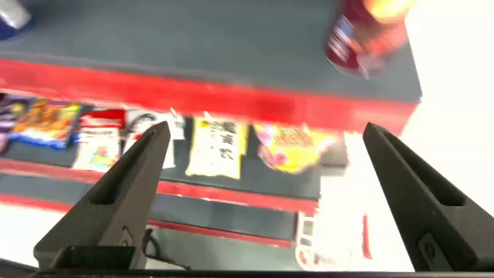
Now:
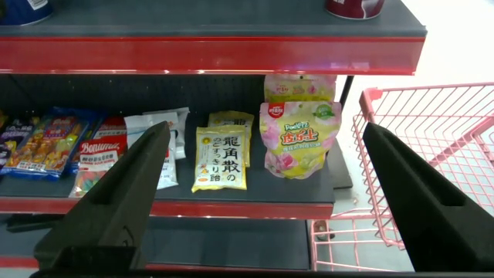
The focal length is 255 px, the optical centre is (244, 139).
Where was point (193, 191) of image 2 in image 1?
[190, 175]
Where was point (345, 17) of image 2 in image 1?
[345, 71]
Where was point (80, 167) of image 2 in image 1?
[82, 141]
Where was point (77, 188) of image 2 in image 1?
[80, 160]
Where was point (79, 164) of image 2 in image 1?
[82, 136]
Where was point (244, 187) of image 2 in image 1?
[238, 175]
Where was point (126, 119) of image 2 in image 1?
hidden
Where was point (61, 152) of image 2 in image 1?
[64, 122]
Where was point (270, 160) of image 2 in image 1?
[264, 153]
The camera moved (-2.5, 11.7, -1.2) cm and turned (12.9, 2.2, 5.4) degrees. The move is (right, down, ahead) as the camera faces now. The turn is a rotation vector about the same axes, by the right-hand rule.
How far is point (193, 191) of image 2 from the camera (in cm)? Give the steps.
Match in image 1: (190, 175)
Lens distortion: small
Without the rotation = (190, 175) rotated by (-12.9, -2.2, -5.4) degrees = (183, 243)
Shift in y = 243 - 191 = 52 px
Pixels from centre = 243 - 139 = 104 px
Depth = (focal length * move down - pixels from centre * move ahead) / shift = (255 * 11.7 - 104 * (-1.2)) / 52 = (2983.5 - (-124.8)) / 52 = 3108.3 / 52 = 59.8 cm
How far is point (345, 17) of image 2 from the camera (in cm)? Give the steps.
Match in image 1: (345, 71)
Lens distortion: small
Without the rotation = (345, 71) rotated by (-12.9, -2.2, -5.4) degrees = (327, 122)
Shift in y = 122 - 17 = 105 px
Pixels from centre = 122 - 139 = -17 px
Depth = (focal length * move down - pixels from centre * move ahead) / shift = (255 * 11.7 - (-17) * (-1.2)) / 105 = (2983.5 - 20.4) / 105 = 2963.1 / 105 = 28.2 cm
